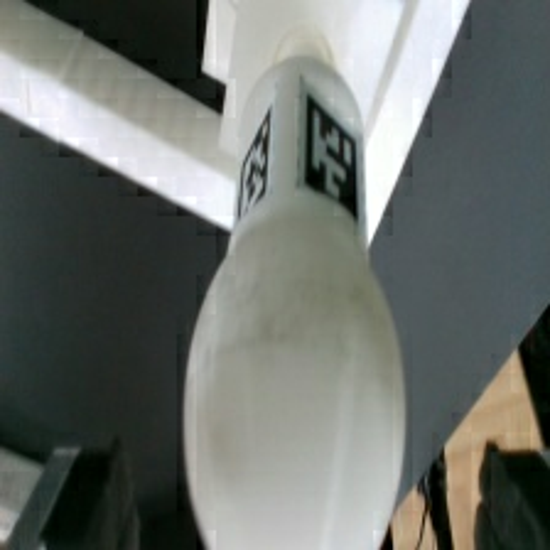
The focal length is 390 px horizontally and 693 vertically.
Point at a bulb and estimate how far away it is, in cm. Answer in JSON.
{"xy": [290, 369], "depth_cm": 8.3}
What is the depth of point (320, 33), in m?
0.143
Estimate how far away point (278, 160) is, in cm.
11.1
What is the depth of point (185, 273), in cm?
28.3
